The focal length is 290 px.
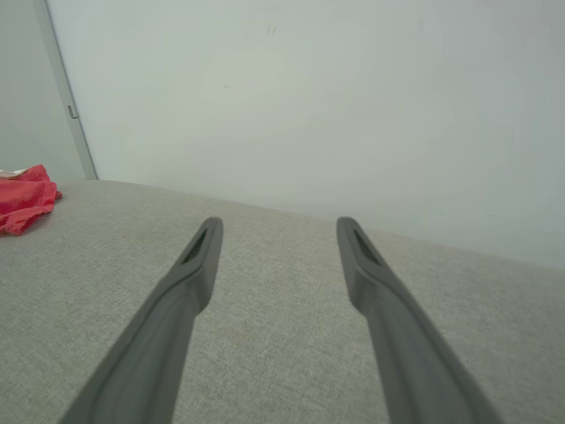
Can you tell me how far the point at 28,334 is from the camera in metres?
0.199

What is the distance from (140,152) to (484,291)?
2.613 ft

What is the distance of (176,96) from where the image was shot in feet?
2.086

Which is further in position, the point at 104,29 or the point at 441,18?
the point at 104,29

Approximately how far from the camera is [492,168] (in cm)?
42.3

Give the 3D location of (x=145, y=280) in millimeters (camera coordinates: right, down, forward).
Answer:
(-123, 62, 253)

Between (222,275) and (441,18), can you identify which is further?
(441,18)

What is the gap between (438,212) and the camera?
0.480m

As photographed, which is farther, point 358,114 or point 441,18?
point 358,114

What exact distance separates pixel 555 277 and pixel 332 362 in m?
0.248

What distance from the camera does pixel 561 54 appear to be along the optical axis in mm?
341

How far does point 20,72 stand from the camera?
68.3cm

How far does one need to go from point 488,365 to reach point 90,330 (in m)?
0.271

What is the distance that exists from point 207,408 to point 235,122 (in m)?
0.529

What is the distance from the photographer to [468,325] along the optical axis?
8.13 inches

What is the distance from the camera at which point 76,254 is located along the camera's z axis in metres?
0.291

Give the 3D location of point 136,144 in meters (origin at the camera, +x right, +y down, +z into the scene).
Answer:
(-0.397, -0.183, 0.760)

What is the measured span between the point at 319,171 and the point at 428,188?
0.621 ft

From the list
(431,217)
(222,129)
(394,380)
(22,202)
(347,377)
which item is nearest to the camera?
(394,380)

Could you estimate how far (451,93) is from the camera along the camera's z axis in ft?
1.344

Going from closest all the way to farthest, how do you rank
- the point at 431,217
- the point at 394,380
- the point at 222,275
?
1. the point at 394,380
2. the point at 222,275
3. the point at 431,217

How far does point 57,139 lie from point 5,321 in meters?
0.778

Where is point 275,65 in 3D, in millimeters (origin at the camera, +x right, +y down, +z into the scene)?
(-12, -265, 509)
